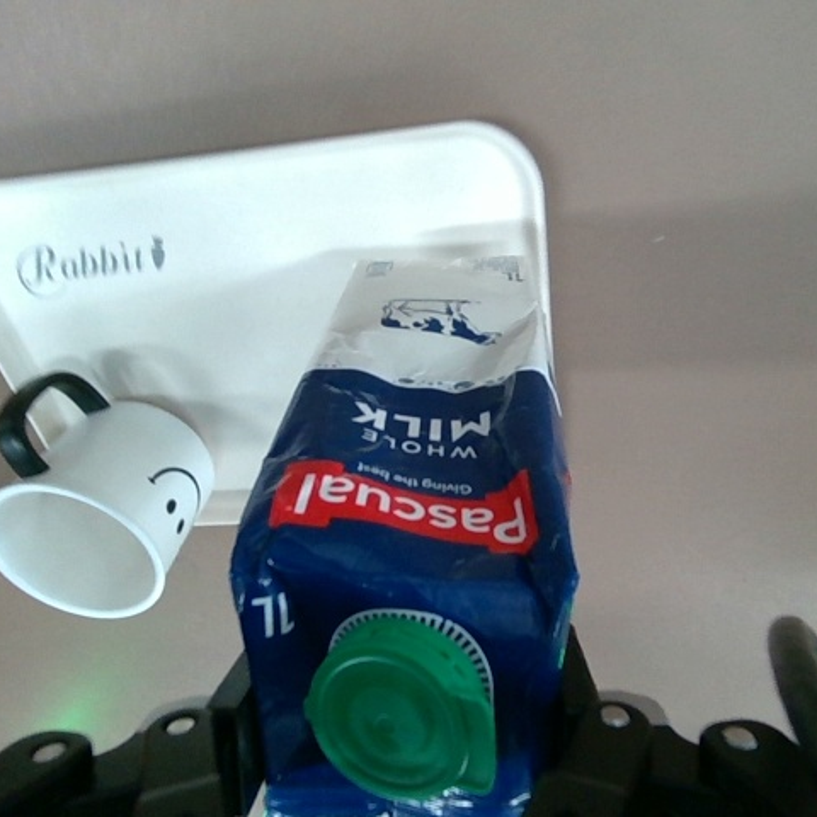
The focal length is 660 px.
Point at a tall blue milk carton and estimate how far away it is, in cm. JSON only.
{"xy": [407, 562], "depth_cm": 10.7}
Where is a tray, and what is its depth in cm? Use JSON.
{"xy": [251, 254], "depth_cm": 33.0}
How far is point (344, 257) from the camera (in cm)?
32.6
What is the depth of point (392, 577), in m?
0.105
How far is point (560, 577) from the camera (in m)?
0.110
